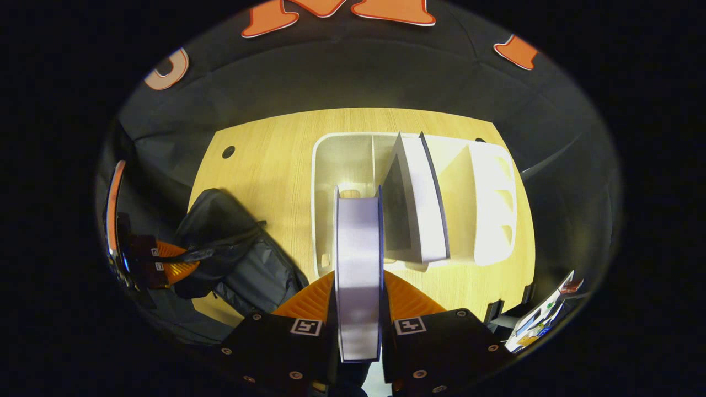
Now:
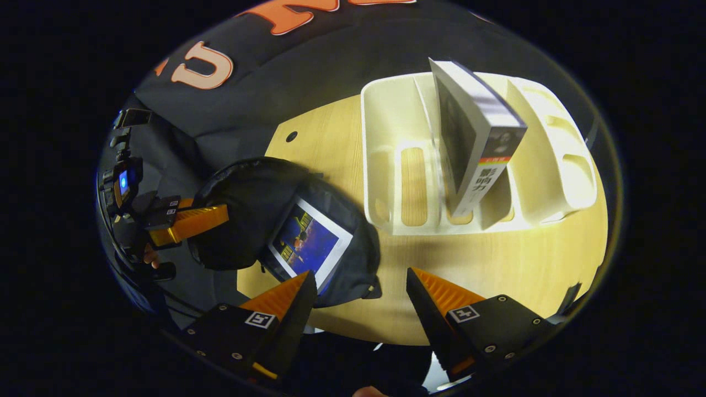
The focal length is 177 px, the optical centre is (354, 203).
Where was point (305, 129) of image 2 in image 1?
[244, 146]
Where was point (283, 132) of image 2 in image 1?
[219, 144]
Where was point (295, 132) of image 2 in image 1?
[233, 147]
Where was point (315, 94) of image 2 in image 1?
[259, 106]
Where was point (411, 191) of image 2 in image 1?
hidden
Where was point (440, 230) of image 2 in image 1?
hidden
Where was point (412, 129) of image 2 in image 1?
[355, 174]
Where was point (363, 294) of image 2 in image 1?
hidden
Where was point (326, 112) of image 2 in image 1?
[267, 127]
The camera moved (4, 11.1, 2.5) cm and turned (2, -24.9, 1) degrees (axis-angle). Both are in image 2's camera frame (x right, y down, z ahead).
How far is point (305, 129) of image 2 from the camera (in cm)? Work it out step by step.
Same point in image 1: (244, 146)
Lens distortion: too large to triangulate
Depth: about 58.5 cm
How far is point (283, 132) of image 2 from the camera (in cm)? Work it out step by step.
Same point in image 1: (219, 144)
Lens distortion: too large to triangulate
Depth: about 66.7 cm
